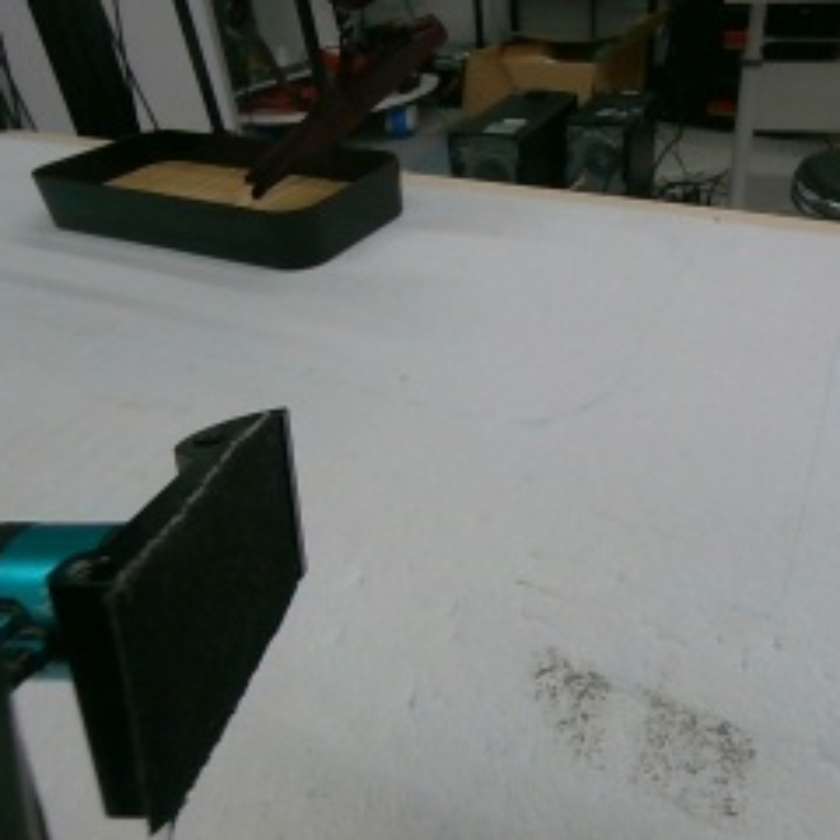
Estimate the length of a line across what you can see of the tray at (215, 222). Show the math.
Physical span ≈ 20.5 cm
Opposite edges: (32, 176), (398, 215)
Span in the image = √((398 − 32)² + (215 − 176)²) = 368 px
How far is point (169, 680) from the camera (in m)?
0.07
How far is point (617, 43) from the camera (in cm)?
252.7
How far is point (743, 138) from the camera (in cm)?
175.5
